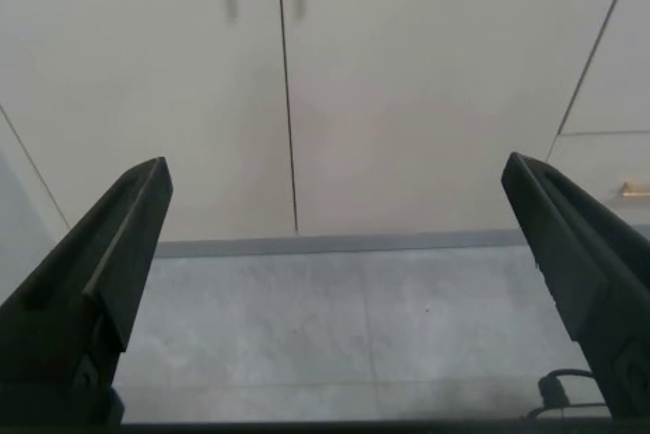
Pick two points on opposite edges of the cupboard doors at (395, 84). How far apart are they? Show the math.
Real span ≈ 37.7 cm
Opposite edges: (290, 84), (575, 84)
Span in the image = 575 - 290 = 285 px
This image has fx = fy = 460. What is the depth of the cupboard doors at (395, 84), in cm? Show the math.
Depth = focal length × real span / span in the image = 460 × 37.7 / 285 = 60.8 cm
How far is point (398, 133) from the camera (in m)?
0.64
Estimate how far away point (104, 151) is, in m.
0.63
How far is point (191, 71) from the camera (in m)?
0.56
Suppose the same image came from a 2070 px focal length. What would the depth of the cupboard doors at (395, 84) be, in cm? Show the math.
Depth = focal length × real span / span in the image = 2070 × 37.7 / 285 = 273.8 cm
